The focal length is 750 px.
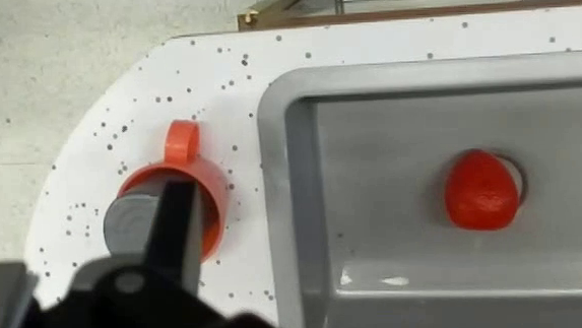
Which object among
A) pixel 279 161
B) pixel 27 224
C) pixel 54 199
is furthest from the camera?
pixel 27 224

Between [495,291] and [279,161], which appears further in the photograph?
[495,291]

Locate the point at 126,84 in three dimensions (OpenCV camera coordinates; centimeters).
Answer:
(-9.3, -4.5, 41.6)

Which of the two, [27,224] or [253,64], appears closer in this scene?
[253,64]

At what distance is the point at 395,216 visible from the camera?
47.8cm

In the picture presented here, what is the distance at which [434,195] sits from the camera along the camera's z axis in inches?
18.49

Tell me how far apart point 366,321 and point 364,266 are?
3.5cm

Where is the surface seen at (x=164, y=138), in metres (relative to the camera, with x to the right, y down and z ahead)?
(-0.072, -0.015, 0.421)

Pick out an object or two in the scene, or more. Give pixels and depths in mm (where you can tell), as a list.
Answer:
- red cup (214, 190)
- grey sink (381, 135): 464 mm

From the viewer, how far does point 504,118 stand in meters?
0.45

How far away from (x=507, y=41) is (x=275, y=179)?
0.14 meters

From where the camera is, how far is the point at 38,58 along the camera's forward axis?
3.293 feet

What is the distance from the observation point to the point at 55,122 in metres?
1.03

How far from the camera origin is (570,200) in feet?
1.49

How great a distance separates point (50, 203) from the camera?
45.0cm

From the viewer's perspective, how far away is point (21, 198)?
1073mm

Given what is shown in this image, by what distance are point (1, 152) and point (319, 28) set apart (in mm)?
794

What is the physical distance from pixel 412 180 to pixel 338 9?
116mm
